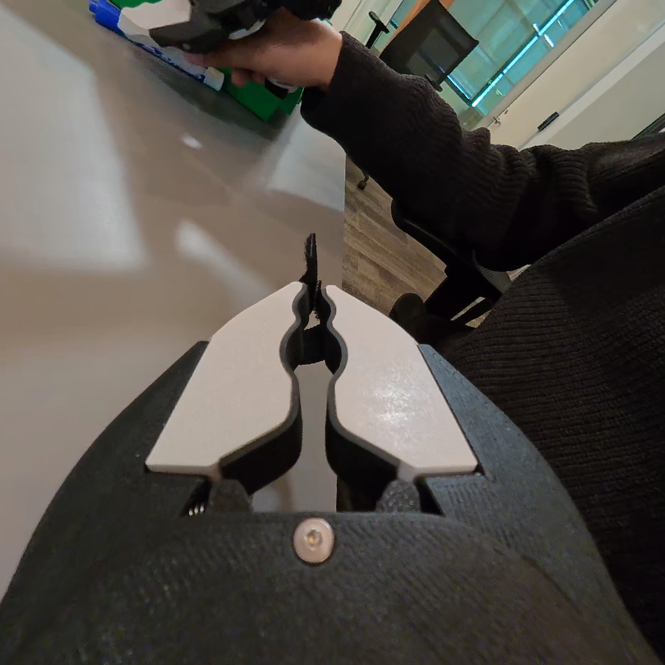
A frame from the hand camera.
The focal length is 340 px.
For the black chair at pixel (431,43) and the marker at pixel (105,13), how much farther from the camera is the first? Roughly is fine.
1875 mm.
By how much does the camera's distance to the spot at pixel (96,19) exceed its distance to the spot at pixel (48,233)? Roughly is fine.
114 mm.
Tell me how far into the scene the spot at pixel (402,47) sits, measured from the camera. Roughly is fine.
2206 mm.
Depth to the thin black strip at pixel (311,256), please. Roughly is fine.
130 mm.
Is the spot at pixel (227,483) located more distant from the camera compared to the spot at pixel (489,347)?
No.
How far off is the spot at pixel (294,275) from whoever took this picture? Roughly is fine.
268 mm.
